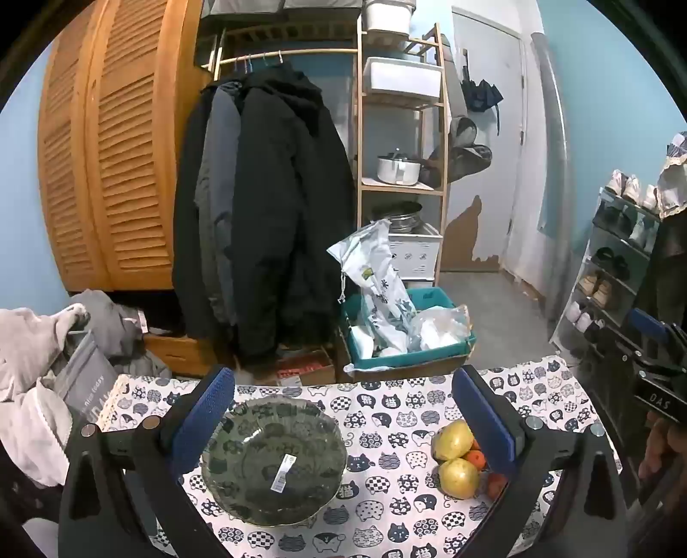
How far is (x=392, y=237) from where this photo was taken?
0.807 meters

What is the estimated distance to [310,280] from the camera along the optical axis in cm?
71.0

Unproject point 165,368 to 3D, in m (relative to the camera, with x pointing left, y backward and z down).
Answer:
(0.693, -0.834, 0.311)

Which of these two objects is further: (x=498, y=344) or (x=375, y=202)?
(x=498, y=344)

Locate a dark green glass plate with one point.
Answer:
(275,459)

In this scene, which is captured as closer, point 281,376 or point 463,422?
point 463,422

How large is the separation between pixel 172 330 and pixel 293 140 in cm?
79.2

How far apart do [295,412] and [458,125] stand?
98.4 centimetres

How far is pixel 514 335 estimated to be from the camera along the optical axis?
1198 millimetres

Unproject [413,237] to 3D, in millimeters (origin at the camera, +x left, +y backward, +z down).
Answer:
(-231, -812, -167)

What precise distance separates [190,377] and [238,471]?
2.281ft

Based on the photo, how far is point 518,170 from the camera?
1.453 meters

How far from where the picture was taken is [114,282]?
676 mm

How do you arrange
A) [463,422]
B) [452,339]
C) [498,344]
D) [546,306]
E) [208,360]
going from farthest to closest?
[546,306], [498,344], [208,360], [452,339], [463,422]

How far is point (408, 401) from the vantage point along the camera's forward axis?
48.0cm

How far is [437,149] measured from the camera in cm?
84.1

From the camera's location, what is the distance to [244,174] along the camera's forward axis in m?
0.519

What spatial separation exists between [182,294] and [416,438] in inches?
26.15
